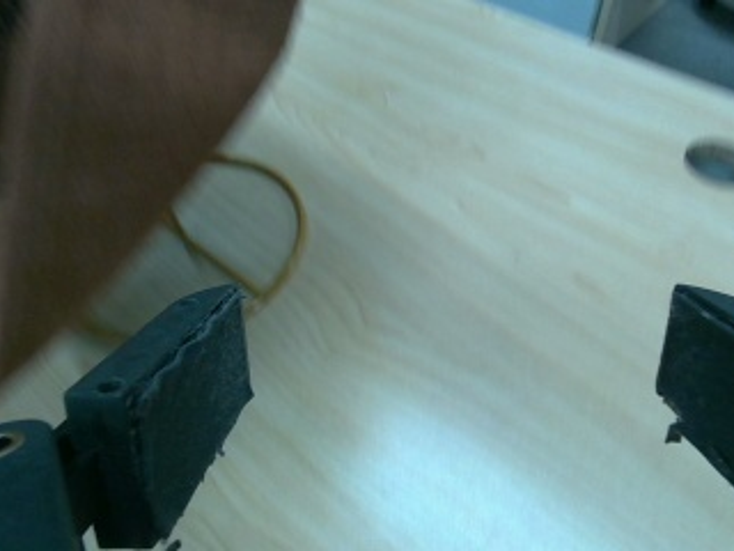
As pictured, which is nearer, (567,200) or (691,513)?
(691,513)

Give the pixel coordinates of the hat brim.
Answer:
(97, 148)

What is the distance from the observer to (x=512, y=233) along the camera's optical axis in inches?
12.79

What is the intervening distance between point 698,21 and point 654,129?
5.047ft

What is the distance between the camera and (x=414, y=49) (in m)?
0.461

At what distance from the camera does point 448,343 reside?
28.2 cm

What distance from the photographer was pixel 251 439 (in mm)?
260

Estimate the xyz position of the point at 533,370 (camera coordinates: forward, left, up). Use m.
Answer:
(0.267, -0.092, -0.052)

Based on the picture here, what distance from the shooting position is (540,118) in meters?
0.388

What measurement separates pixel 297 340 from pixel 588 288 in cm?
17.8

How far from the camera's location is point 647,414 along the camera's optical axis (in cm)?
24.7

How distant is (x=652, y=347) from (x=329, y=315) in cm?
18.7

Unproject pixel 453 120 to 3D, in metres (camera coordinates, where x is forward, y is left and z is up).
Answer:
(0.396, -0.070, 0.125)

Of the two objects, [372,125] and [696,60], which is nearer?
[372,125]

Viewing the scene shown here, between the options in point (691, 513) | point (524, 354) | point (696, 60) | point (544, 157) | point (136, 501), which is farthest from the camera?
point (696, 60)

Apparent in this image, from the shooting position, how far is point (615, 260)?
30.4 centimetres

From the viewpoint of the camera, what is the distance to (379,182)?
36.2 cm

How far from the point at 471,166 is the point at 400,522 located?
24.6cm
